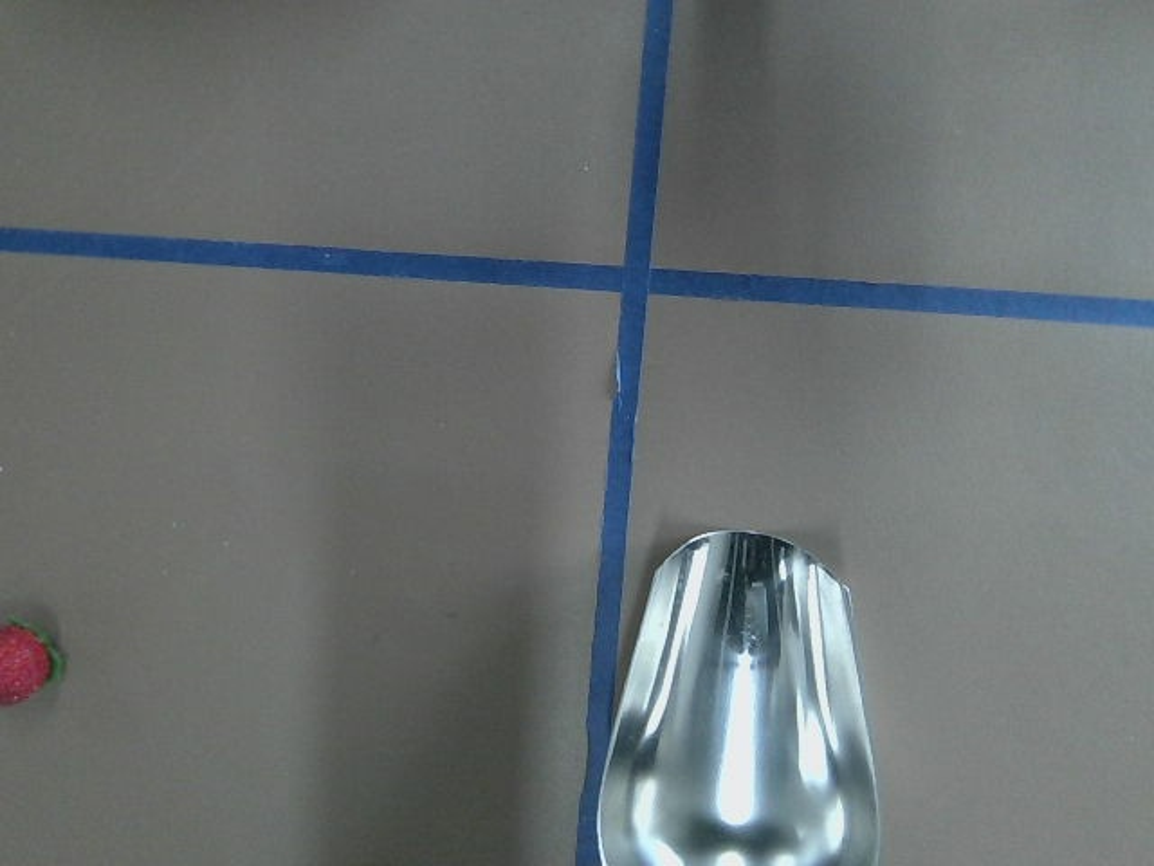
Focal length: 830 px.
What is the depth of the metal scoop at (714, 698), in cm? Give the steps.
True size ≈ 8.7 cm
Edge pixels: (622, 698), (860, 698)
Size in the image = 860 - 622 = 238 px
Distance from the camera = focal length * true size / size in the image = 830 * 8.7 / 238 = 30.3 cm
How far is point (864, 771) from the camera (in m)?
0.30
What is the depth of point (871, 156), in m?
0.31
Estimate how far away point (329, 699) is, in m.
0.34
